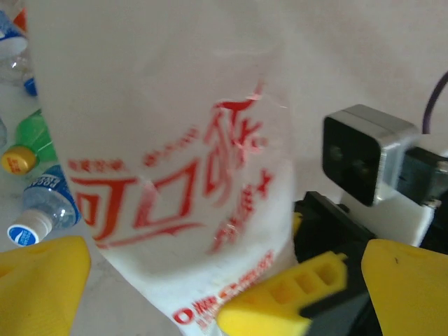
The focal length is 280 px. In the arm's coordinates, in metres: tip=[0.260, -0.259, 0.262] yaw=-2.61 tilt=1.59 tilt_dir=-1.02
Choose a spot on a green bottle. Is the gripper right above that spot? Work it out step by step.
Green bottle: at (33, 148)
Spot straight below the gripper: below the image
Offset right in the image ≈ -0.105 m
Offset up in the image ≈ 0.210 m
Image right, in the arm's axes = (cos(yaw), sin(yaw)) = (cos(-2.61), sin(-2.61)) = (-0.862, -0.507)
Image up, in the arm's axes = (-sin(yaw), cos(yaw)) = (0.507, -0.862)
Move = offset right × image right + offset up × image up = -0.105 × (-0.862, -0.507) + 0.210 × (0.507, -0.862) = (0.197, -0.128) m
Goal = tip + move = (0.260, -0.259) + (0.197, -0.128) = (0.457, -0.387) m
Length of the move = √(0.197² + (-0.128)²) = 0.235 m
Lined up (within 0.02 m)? 0.235 ≥ 0.02, so no
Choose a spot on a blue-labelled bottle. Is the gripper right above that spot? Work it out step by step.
Blue-labelled bottle: at (50, 209)
Spot straight below the gripper: below the image
Offset right in the image ≈ -0.046 m
Offset up in the image ≈ 0.153 m
Image right, in the arm's axes = (cos(yaw), sin(yaw)) = (cos(-2.61), sin(-2.61)) = (-0.862, -0.507)
Image up, in the arm's axes = (-sin(yaw), cos(yaw)) = (0.507, -0.862)
Move = offset right × image right + offset up × image up = -0.046 × (-0.862, -0.507) + 0.153 × (0.507, -0.862) = (0.117, -0.109) m
Goal = tip + move = (0.260, -0.259) + (0.117, -0.109) = (0.377, -0.368) m
Length of the move = √(0.117² + (-0.109)²) = 0.160 m
Lined up (within 0.02 m)? 0.160 ≥ 0.02, so no
